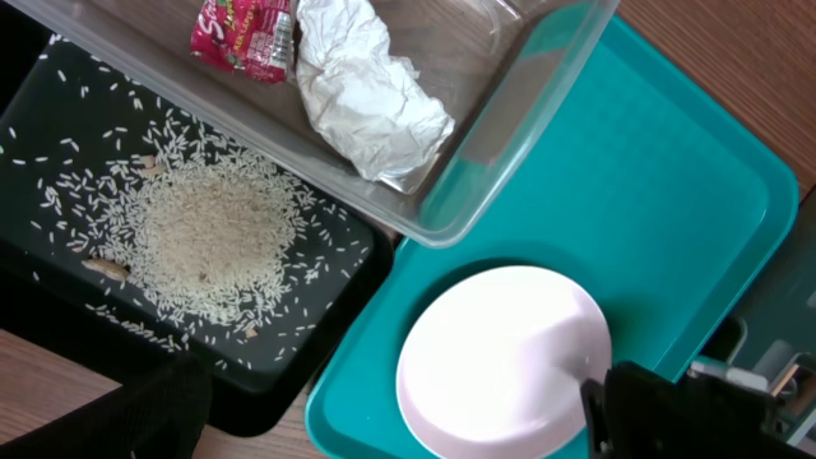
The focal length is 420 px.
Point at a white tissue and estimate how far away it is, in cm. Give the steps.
Pixel: (386, 125)
Edge pixels: (310, 119), (396, 57)
Apparent span = √((396 − 310)² + (119 − 57)²) = 106 px
Actual span ≈ 6.6 cm
Depth = focal length × actual span / apparent span = 420 × 6.6 / 106 = 26.2 cm
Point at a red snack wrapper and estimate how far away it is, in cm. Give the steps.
Pixel: (242, 31)
Edge pixels: (191, 41), (291, 41)
Apparent span = 291 − 191 = 100 px
Actual span ≈ 5.9 cm
Depth = focal length × actual span / apparent span = 420 × 5.9 / 100 = 24.8 cm
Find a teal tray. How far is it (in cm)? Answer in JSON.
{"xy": [644, 204], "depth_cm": 35.8}
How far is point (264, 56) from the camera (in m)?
0.265
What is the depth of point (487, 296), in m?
0.348
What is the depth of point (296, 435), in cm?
35.2
